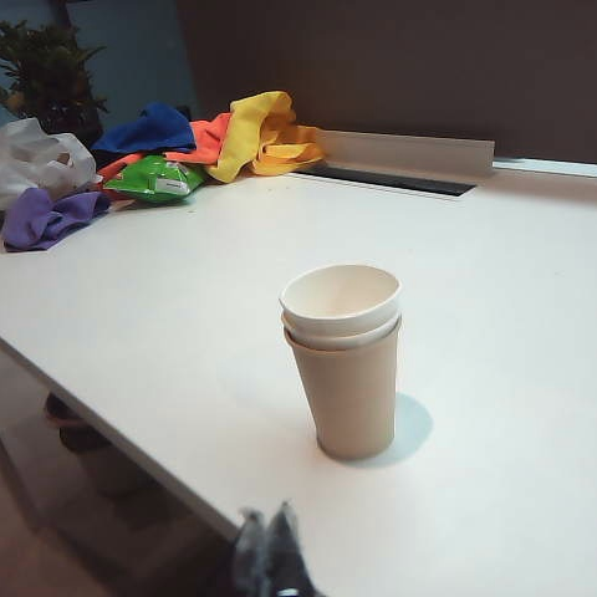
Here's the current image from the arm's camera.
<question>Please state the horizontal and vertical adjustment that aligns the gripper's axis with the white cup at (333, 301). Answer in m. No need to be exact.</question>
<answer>right 0.01 metres, down 0.12 metres</answer>
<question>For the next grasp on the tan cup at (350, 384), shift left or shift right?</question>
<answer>right</answer>
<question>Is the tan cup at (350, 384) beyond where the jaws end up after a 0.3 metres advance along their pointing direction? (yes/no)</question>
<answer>no</answer>
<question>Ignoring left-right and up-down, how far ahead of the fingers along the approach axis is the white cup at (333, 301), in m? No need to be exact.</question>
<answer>0.26 metres</answer>
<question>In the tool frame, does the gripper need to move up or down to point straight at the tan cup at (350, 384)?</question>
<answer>down</answer>
